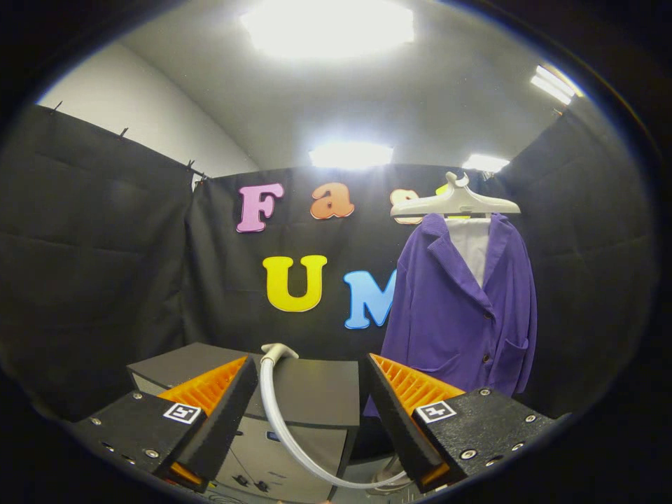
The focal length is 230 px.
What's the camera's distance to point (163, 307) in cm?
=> ~79.0 cm
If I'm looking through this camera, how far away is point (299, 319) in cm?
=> ~100.2 cm
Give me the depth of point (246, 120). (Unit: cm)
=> ~169.9 cm
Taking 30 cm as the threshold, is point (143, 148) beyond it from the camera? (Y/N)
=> Y
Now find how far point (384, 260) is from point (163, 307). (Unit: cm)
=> ~107.2 cm
